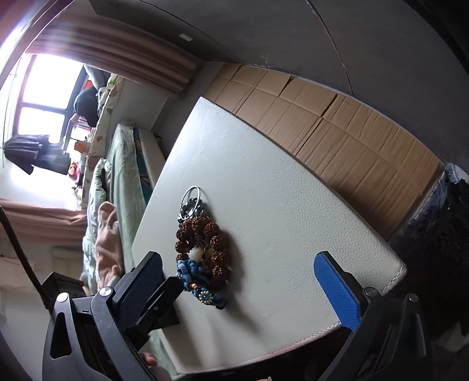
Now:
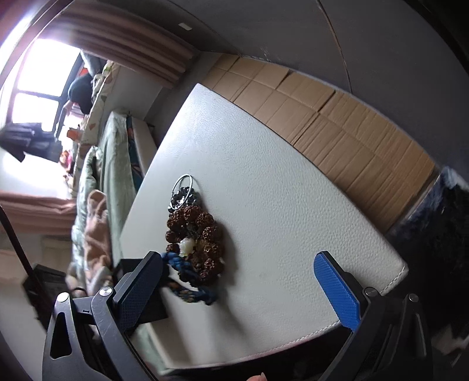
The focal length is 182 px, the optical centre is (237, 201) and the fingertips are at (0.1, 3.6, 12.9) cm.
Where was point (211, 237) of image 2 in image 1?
[218, 246]
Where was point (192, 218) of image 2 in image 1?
[200, 228]
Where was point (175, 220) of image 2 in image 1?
[184, 231]
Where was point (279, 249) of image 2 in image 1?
[282, 254]
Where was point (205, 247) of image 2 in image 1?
[213, 255]
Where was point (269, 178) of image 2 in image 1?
[271, 188]
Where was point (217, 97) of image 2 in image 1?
[220, 110]
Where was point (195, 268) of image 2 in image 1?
[204, 275]
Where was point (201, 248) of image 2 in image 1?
[209, 256]
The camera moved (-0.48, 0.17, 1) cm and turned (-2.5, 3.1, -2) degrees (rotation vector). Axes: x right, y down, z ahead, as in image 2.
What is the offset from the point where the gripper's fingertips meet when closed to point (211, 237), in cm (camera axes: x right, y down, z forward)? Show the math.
Same point in image 1: (218, 246)
Lens distortion: small
Without the rotation = (218, 246) rotated by (2.5, -3.1, 2) degrees = (207, 237)
Disparity in x = 207 - 211 = -4 px, too small to triangulate
Depth by eye ≈ 17.7 cm
Right of the camera = (x - centre x) * depth / focal length = (211 - 237) * 17.7 / 182 = -2.5 cm
Down from the camera = (y - centre y) * depth / focal length = (237 - 201) * 17.7 / 182 = 3.5 cm
Offset = (right, down, depth) - fingertips = (-2.5, 3.5, 17.7) - (0.1, 3.6, 12.9) = (-2.6, -0.1, 4.8) cm
Between the fingers? no
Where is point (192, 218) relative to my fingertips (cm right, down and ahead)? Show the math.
Same point in image 1: (200, 228)
Lens distortion: small
Without the rotation = (200, 228) rotated by (2.5, -3.1, 2) degrees = (189, 219)
Disparity in x = 189 - 192 = -3 px, too small to triangulate
Depth by eye ≈ 19.3 cm
Right of the camera = (x - centre x) * depth / focal length = (192 - 237) * 19.3 / 182 = -4.8 cm
Down from the camera = (y - centre y) * depth / focal length = (218 - 201) * 19.3 / 182 = 1.8 cm
Offset = (right, down, depth) - fingertips = (-4.8, 1.8, 19.3) - (0.1, 3.6, 12.9) = (-4.9, -1.8, 6.4) cm
Between the fingers? no
